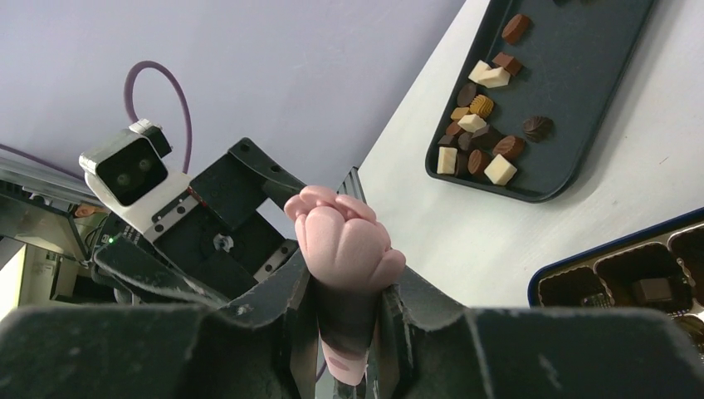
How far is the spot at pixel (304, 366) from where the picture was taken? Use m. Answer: 0.089 metres
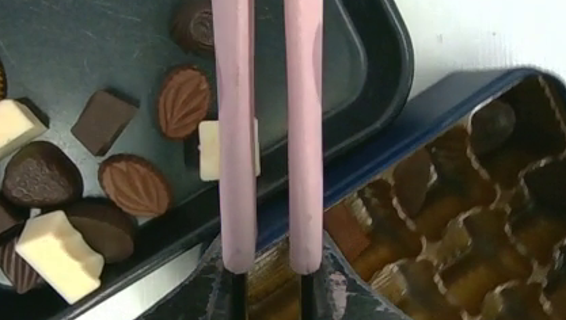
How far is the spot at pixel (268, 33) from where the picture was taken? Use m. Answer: 0.283 metres
